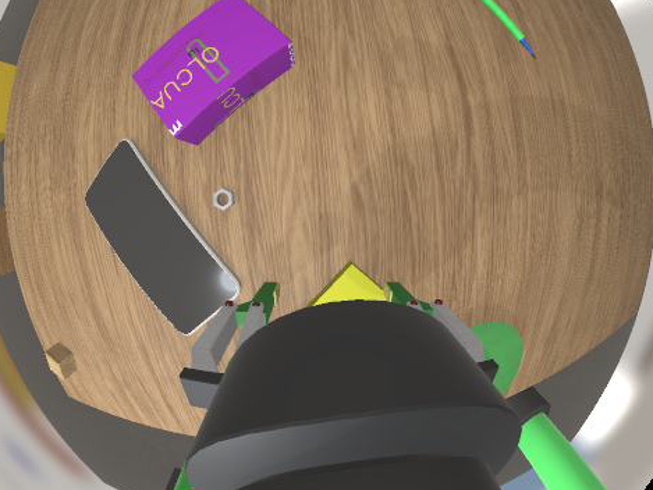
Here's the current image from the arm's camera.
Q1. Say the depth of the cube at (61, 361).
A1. Close to 162 millimetres.

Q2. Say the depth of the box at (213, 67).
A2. Close to 111 millimetres.

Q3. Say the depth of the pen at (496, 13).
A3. Close to 128 millimetres.

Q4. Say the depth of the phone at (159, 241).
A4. Close to 156 millimetres.

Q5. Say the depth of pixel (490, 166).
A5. Close to 165 millimetres.

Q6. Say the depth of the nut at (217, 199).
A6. Close to 157 millimetres.

